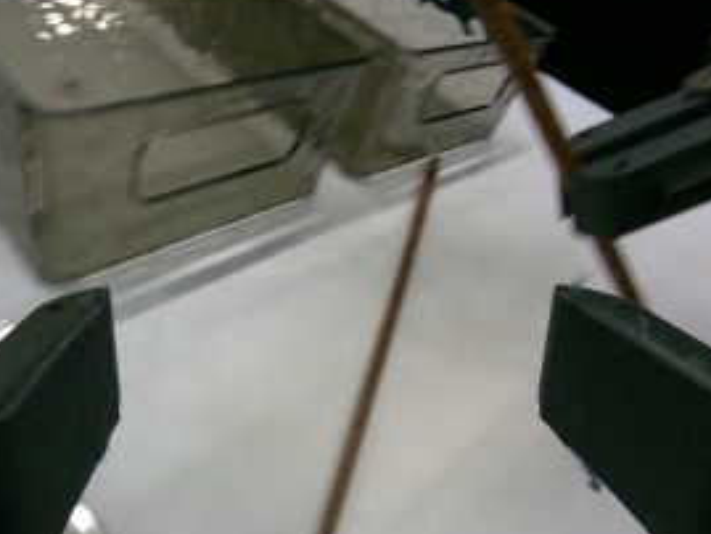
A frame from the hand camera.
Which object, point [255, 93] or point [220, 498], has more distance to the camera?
point [255, 93]
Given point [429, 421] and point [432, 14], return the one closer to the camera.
point [429, 421]
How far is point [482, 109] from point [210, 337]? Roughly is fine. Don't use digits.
twenty-four centimetres
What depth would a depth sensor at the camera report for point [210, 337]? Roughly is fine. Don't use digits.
twenty-two centimetres
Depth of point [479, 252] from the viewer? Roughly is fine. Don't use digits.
thirty-two centimetres
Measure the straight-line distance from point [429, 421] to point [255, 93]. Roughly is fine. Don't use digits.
fourteen centimetres
